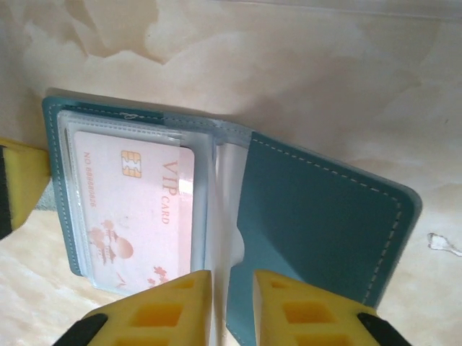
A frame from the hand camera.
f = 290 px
- how far is the pale pink card at (134, 202) in front of gripper along the direction its pointing
Roughly is fine. Use a full sentence.
- Counting only the direction the gripper points, the pale pink card at (134, 202) is ahead of the jaw tips by 4 centimeters.
- aim check on the card holder at (317, 231), tolerance 2 centimeters
- no
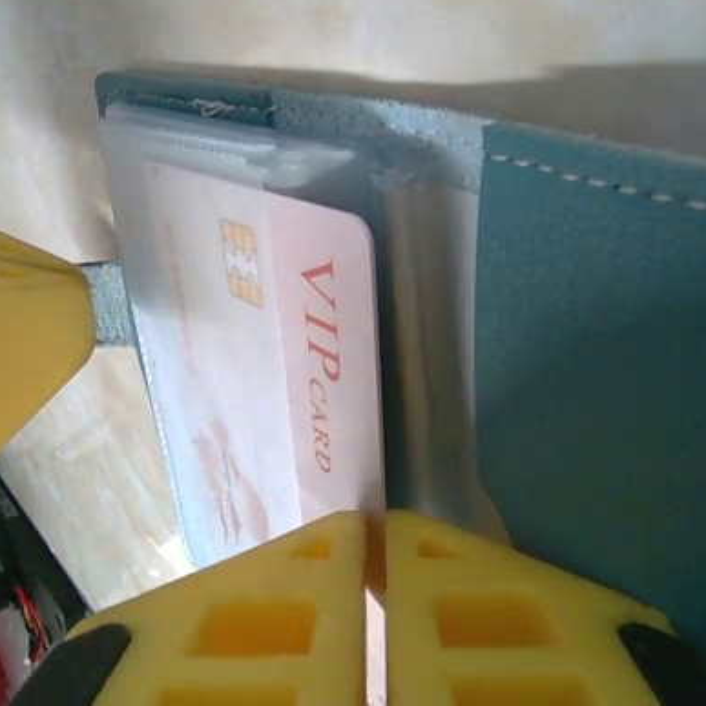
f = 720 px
- how far is the VIP card at (274, 360) in front of gripper along the direction its pointing
Roughly is fine. Use a full sentence.
- Counting only the direction the gripper points, the VIP card at (274, 360) is ahead of the jaw tips by 2 centimeters.
- aim check on the VIP card at (274, 360), tolerance 0.99 centimeters
- no
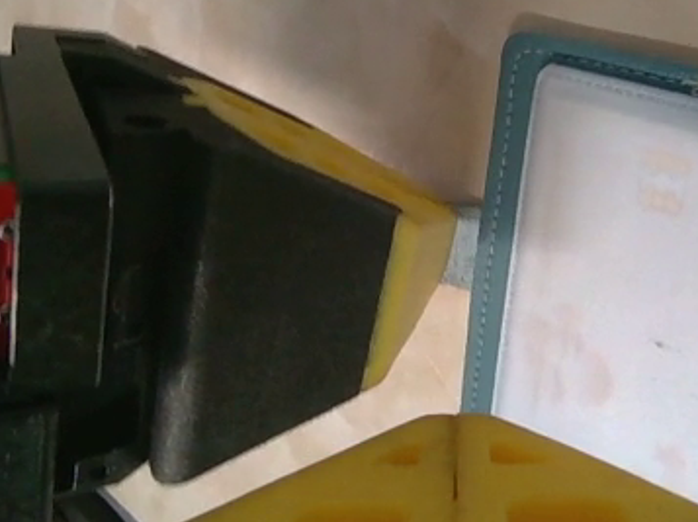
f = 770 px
- how far is the pale credit card at (671, 292) in front of gripper along the direction its pointing
Roughly is fine. Use a full sentence.
- Counting only the direction the gripper points, the pale credit card at (671, 292) is ahead of the jaw tips by 5 centimeters.
- aim check on the pale credit card at (671, 292), tolerance 2 centimeters
- no
